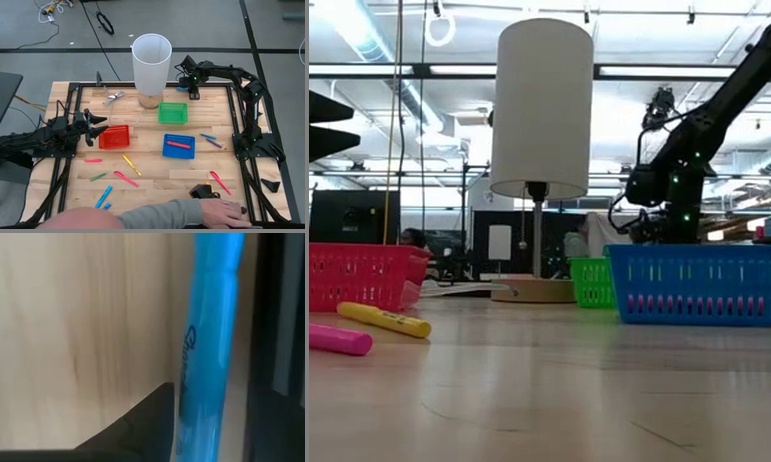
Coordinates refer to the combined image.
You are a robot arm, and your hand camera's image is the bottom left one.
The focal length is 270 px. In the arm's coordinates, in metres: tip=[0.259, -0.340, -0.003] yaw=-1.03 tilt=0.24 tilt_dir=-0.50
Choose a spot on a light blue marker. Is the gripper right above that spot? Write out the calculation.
Light blue marker: at (210, 336)
Going straight down, the gripper lands at: (212, 392)
Error right in the picture ≈ -0.006 m
Error up in the picture ≈ 0.026 m
Picture right, in the arm's axes = (cos(yaw), sin(yaw)) = (cos(-1.03), sin(-1.03)) = (0.515, -0.857)
Picture up, in the arm's axes = (-sin(yaw), cos(yaw)) = (0.857, 0.515)
Move = error right · picture right + error up · picture up = -0.006 · (0.515, -0.857) + 0.026 · (0.857, 0.515) = (0.019, 0.019) m
Goal = tip + move = (0.259, -0.340) + (0.019, 0.019) = (0.278, -0.321) m
Distance to move = √(0.019² + 0.019²) = 0.027 m
Lined up (within 0.02 m)? 0.027 ≥ 0.02, so no
